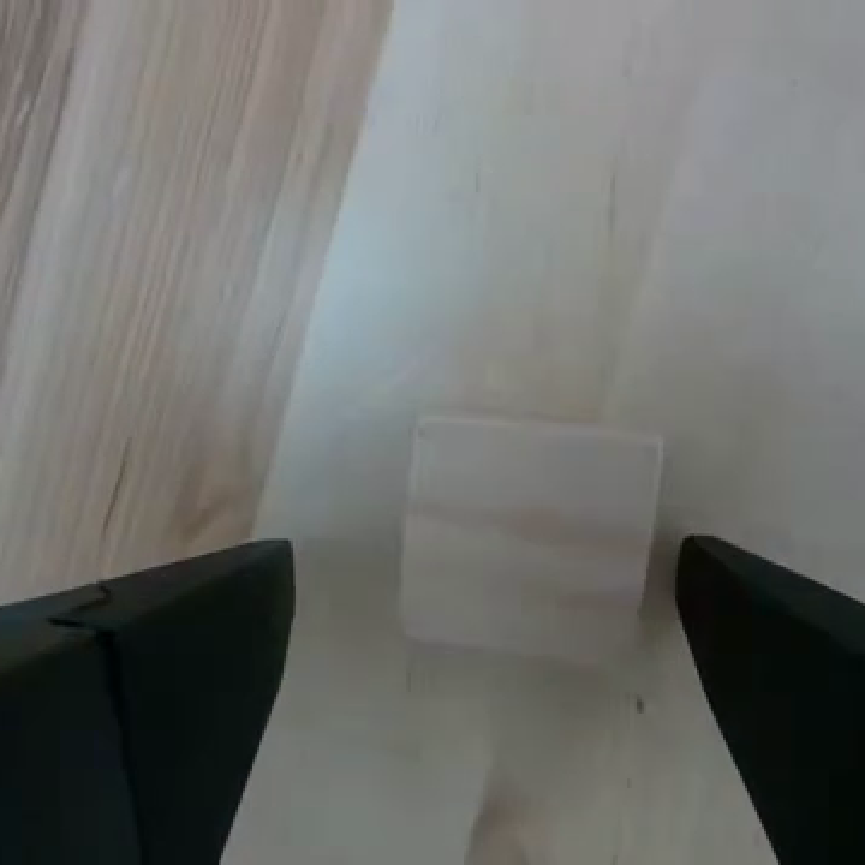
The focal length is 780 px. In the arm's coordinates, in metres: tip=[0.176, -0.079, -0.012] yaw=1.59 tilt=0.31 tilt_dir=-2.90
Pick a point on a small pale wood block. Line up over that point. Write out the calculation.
Small pale wood block: at (532, 500)
Going straight down, the gripper lands at: (485, 576)
Gap right in the image ≈ 0.006 m
Gap up in the image ≈ 0.011 m
Image right, in the arm's axes = (cos(yaw), sin(yaw)) = (cos(1.59), sin(1.59)) = (-0.019, 1.000)
Image up, in the arm's axes = (-sin(yaw), cos(yaw)) = (-1.000, -0.019)
Move = gap right × image right + gap up × image up = 0.006 × (-0.019, 1.000) + 0.011 × (-1.000, -0.019) = (-0.011, 0.006) m
New position = tip + move = (0.176, -0.079) + (-0.011, 0.006) = (0.165, -0.073) m
Distance to move = √((-0.011)² + 0.006²) = 0.013 m
Lined up to begin with (within 0.02 m)? 0.013 < 0.02, so yes
